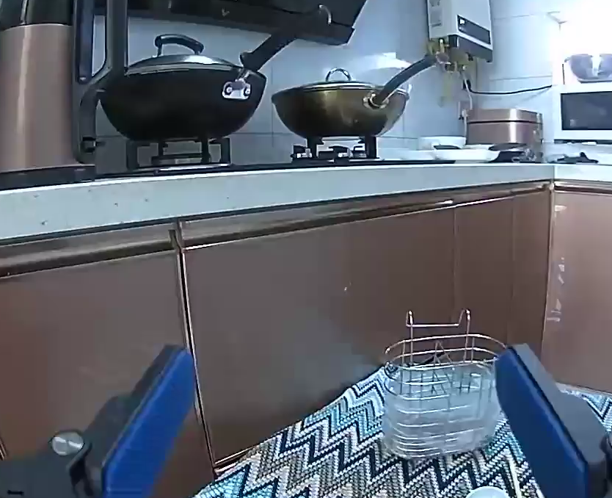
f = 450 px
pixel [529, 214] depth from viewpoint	110.4 cm
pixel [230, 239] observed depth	53.1 cm
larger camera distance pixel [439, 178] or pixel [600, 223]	pixel [600, 223]
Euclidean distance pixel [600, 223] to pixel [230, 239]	111.0 cm
